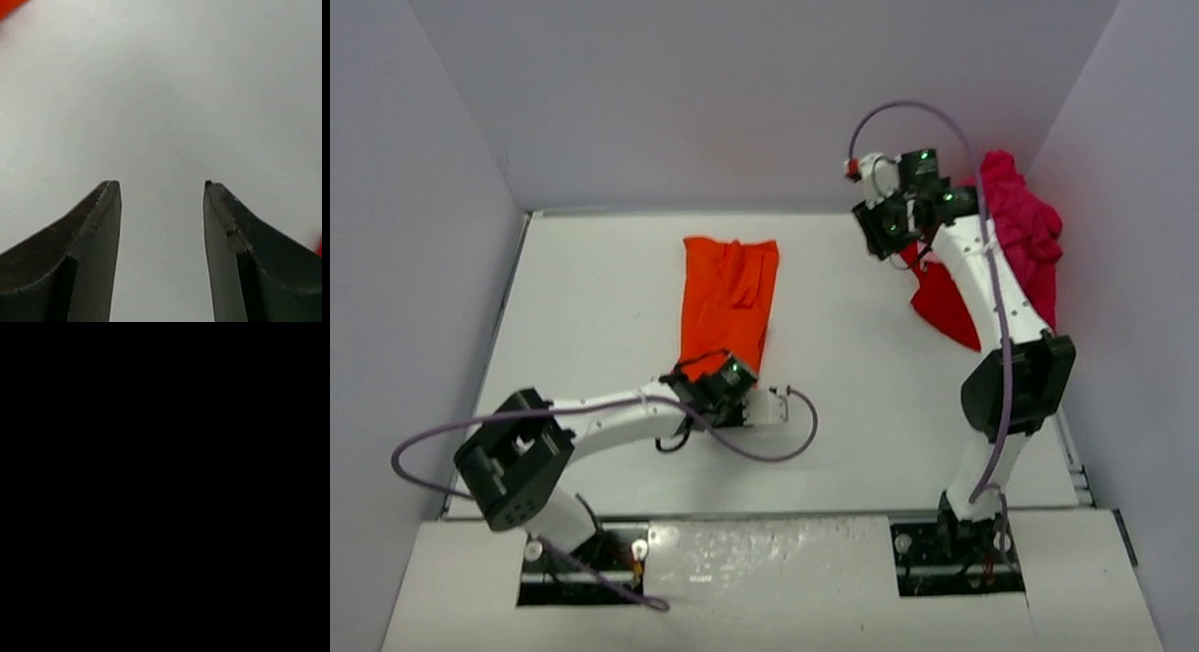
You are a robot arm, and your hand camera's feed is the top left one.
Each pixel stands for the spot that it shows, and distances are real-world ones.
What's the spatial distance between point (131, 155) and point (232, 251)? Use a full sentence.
From point (131, 155) to point (232, 251) it is 10.8 in.

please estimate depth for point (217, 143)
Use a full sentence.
Point (217, 143) is at a depth of 14.4 in.

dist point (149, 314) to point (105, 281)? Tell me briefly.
Straight-line distance, point (149, 314) to point (105, 281): 11.3 in.

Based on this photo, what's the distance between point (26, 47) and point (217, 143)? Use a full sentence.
Point (26, 47) and point (217, 143) are 6.5 in apart.

